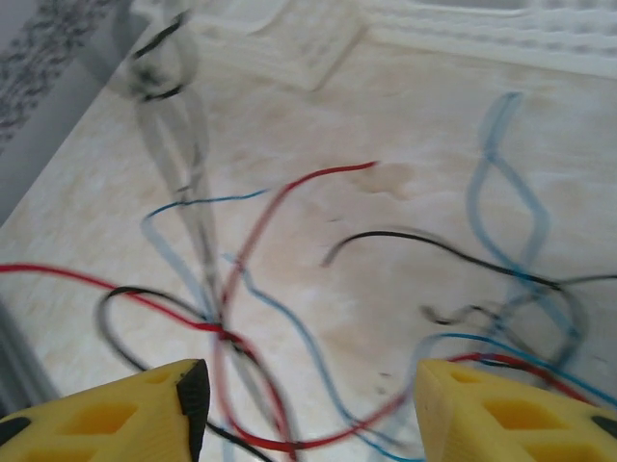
In camera coordinates, pixel (446, 296) has a depth of 213 mm.
Pixel (446, 296) and pixel (98, 233) sit about 363 mm from each other.
The distance separating pixel (29, 414) and pixel (497, 102) is roughly 279 mm.
distance from pixel (522, 120) to pixel (212, 254) is roughly 243 mm
Ranking pixel (98, 233) and pixel (29, 414) by depth, the farther comes out as pixel (98, 233).
The z-distance from the camera to pixel (497, 102) is 249 mm.
Comparing pixel (522, 120) and pixel (212, 254), the smaller distance from the camera belongs to pixel (522, 120).
